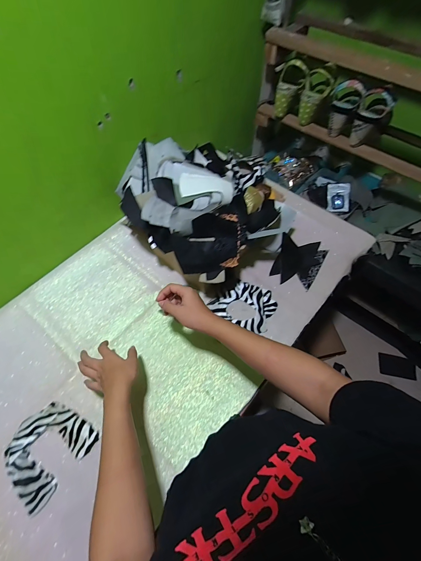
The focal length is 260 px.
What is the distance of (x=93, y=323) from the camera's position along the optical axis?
649 mm

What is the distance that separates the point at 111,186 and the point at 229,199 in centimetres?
31.6

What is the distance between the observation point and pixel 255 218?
2.109 feet

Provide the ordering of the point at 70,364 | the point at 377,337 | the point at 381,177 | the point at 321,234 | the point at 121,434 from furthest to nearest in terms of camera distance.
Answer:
the point at 377,337 > the point at 381,177 > the point at 321,234 > the point at 70,364 > the point at 121,434

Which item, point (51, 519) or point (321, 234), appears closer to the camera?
point (51, 519)

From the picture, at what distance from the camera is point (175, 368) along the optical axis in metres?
0.591

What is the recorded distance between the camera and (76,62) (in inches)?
19.35

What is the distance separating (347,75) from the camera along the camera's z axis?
2.333 ft

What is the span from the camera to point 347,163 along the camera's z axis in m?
1.098

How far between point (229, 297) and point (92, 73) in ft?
1.813

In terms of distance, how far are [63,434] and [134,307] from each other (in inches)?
11.66

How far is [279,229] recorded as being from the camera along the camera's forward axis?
26.86 inches

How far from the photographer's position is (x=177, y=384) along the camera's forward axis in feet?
1.892

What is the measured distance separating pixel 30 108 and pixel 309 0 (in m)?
0.965

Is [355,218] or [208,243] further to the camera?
[355,218]

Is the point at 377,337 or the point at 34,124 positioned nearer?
the point at 34,124

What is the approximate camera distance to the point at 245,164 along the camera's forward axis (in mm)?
676

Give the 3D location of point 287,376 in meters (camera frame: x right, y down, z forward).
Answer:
(0.112, 0.140, 0.383)

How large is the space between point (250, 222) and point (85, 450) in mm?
590

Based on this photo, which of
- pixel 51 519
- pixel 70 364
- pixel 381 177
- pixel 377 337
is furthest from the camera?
pixel 377 337

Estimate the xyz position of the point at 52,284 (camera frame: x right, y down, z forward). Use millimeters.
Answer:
(-414, 12, 692)

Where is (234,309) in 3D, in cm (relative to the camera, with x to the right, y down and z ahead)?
(6.1, 7.3, 66.0)

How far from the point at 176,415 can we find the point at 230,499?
36.2cm
